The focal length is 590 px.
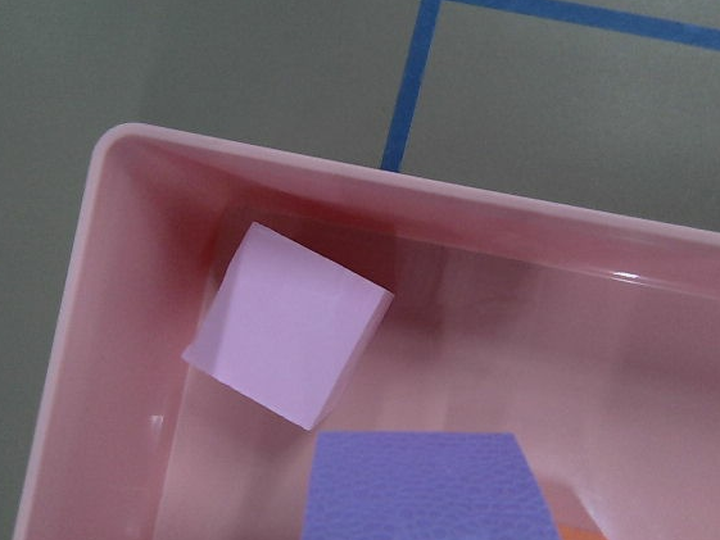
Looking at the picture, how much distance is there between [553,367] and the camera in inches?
11.02

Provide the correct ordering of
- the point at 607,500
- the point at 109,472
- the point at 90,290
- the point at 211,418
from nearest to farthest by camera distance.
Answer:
the point at 90,290, the point at 109,472, the point at 607,500, the point at 211,418

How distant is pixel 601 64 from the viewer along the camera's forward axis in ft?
0.942

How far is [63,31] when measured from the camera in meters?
0.322

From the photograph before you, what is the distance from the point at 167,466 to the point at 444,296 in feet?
0.537

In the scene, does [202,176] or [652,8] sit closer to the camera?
[202,176]

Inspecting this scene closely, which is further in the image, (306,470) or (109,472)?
(306,470)

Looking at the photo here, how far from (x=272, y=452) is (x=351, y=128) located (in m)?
0.167

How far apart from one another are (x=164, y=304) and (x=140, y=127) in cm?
9.1

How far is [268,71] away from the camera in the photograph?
30.7 cm

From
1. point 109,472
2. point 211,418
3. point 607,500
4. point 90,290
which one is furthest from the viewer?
point 211,418

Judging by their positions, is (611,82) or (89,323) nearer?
(89,323)

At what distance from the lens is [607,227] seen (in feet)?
0.620

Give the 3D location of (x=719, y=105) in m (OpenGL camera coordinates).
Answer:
(0.172, 0.079, -0.280)

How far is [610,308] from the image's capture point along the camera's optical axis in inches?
10.94

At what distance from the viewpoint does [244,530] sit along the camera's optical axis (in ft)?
0.964

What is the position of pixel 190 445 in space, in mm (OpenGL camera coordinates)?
(-86, -89, -300)

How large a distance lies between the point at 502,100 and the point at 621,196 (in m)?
0.074

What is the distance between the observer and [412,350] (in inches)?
11.36

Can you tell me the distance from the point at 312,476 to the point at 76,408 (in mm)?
137

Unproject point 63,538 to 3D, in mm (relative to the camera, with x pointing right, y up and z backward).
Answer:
(-114, -103, -227)

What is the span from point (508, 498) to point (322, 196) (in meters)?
0.155

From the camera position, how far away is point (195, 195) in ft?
0.896
